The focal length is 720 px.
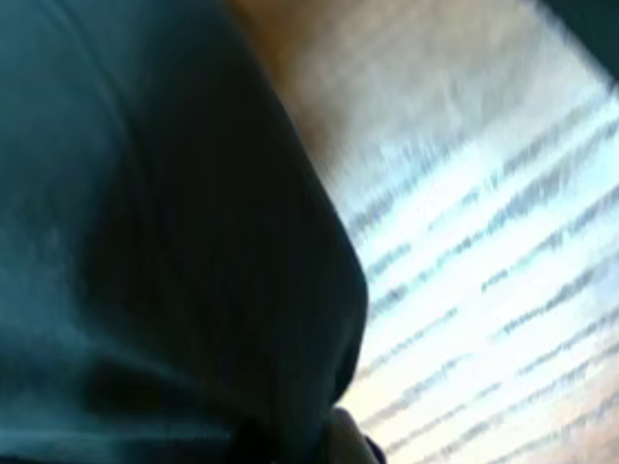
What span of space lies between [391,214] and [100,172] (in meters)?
0.06

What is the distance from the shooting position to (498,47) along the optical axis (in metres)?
0.11

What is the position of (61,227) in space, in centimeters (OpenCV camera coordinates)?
(-4.9, -0.1, 14.0)

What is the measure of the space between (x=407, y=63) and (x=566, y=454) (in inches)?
3.91

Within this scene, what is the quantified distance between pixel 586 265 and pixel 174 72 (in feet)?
0.27

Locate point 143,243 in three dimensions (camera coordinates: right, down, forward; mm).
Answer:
(-33, 2, 141)

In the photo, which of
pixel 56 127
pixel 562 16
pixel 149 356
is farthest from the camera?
pixel 149 356

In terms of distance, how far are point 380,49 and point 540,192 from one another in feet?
0.13

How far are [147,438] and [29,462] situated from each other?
3.3 centimetres

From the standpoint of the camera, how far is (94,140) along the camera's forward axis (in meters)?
0.13

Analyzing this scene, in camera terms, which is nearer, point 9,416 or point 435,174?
point 435,174

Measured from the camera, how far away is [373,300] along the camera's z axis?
142 millimetres

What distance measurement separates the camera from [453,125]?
0.395ft

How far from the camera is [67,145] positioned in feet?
0.43

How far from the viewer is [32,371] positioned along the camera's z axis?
158 mm

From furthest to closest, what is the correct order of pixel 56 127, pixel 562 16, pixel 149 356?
pixel 149 356, pixel 56 127, pixel 562 16

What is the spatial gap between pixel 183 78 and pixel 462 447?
4.01 inches

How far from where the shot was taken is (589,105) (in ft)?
0.39

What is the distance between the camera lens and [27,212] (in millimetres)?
139

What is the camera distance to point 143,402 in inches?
6.27

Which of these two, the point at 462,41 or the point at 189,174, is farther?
the point at 189,174

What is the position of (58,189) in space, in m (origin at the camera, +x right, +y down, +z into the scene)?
(-0.048, -0.008, 0.136)

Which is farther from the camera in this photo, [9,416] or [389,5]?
[9,416]
